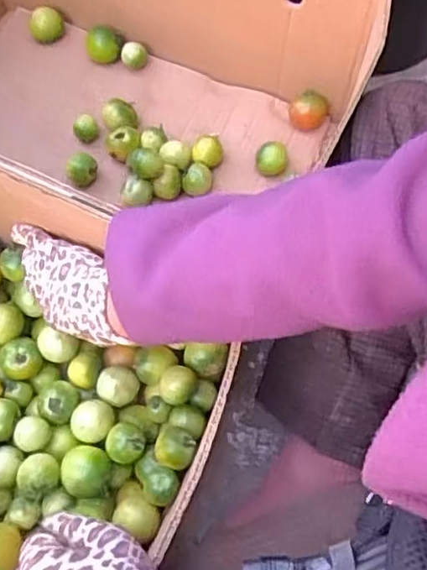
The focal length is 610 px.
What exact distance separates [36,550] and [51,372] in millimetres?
260

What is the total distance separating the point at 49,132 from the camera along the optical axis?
73.0 cm

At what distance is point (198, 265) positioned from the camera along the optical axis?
0.372 meters

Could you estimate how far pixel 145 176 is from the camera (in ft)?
2.264

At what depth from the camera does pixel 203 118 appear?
2.517ft

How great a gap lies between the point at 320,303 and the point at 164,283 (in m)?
0.106

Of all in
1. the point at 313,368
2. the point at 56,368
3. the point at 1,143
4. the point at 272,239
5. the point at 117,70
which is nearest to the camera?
the point at 272,239

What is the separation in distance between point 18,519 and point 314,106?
549 mm

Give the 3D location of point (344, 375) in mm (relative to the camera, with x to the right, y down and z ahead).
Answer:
(109, 75, 515)

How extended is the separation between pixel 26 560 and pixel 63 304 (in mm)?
212

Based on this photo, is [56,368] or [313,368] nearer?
[313,368]

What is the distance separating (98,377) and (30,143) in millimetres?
317

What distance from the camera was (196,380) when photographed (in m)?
0.560

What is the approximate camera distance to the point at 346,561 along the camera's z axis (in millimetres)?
335

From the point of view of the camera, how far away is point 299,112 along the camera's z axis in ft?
2.416

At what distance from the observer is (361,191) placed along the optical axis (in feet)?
1.000

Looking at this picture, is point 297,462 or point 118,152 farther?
point 118,152

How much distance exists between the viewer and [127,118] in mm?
731

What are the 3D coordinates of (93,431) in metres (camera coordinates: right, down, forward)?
(-0.108, 0.131, 0.545)

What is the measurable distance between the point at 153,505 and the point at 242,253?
270mm

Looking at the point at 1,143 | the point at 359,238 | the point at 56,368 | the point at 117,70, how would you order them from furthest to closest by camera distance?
the point at 117,70 → the point at 1,143 → the point at 56,368 → the point at 359,238

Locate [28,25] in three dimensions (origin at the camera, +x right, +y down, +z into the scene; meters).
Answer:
(-0.256, -0.359, 0.810)

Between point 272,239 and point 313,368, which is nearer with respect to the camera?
point 272,239
